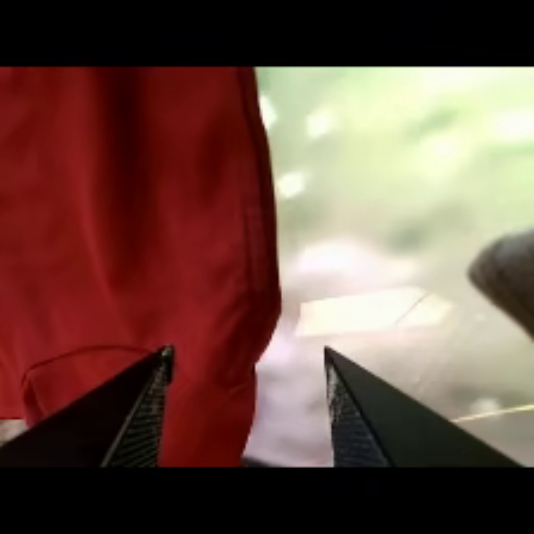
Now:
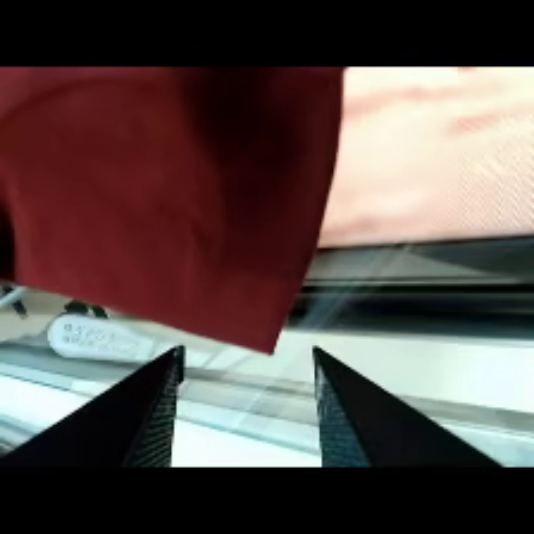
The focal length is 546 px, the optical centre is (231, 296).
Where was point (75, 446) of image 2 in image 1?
on the gripper
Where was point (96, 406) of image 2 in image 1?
on the gripper
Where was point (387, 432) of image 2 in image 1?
on the gripper
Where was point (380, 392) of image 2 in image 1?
on the gripper
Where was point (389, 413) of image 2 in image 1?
on the gripper
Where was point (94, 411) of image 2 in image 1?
on the gripper
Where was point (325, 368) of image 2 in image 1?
on the gripper
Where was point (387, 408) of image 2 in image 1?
on the gripper
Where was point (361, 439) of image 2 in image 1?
on the gripper
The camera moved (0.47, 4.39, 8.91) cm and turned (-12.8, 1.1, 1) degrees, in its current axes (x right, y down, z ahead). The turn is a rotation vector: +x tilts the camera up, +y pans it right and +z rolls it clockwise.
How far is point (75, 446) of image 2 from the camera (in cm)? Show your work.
In image 1: it moves with the camera, so can't triangulate
Estimated depth ≈ 10.5 cm
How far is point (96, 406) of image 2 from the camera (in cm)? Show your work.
In image 1: it moves with the camera, so can't triangulate
Estimated depth ≈ 12.3 cm
